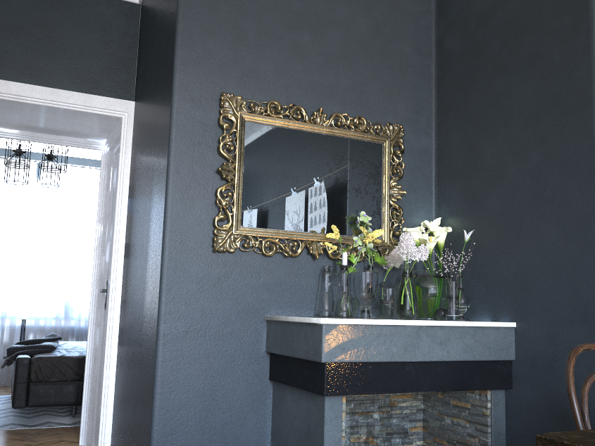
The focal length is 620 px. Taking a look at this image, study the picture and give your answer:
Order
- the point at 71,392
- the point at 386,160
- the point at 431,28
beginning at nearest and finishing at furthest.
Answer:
the point at 386,160 → the point at 431,28 → the point at 71,392

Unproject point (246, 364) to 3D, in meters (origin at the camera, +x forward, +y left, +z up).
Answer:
(2.93, 0.24, -0.66)

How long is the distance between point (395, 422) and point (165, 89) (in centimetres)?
203

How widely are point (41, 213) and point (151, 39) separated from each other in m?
5.07

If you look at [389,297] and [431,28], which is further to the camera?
[431,28]

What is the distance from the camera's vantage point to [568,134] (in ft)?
8.69

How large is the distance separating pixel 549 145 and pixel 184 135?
65.4 inches

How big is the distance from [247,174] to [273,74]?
546 mm

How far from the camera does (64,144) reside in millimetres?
4707

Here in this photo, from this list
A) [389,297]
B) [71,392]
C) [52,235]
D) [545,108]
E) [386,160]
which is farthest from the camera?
[52,235]

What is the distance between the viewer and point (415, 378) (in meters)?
2.62

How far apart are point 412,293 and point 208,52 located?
59.9 inches

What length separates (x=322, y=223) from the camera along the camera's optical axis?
3.16 metres

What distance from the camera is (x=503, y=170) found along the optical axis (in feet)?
9.84

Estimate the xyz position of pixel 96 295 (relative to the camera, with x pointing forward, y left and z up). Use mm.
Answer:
(4652, 1479, -532)

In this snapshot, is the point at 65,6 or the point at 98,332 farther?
the point at 98,332

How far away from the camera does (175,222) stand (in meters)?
2.87

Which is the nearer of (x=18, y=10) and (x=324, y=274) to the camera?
(x=324, y=274)

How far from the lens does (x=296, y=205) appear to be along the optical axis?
10.2ft

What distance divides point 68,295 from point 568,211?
6.74m

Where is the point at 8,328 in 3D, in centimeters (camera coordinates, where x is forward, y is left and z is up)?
(769, 350, -128)

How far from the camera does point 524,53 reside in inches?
116

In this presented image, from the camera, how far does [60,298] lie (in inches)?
311
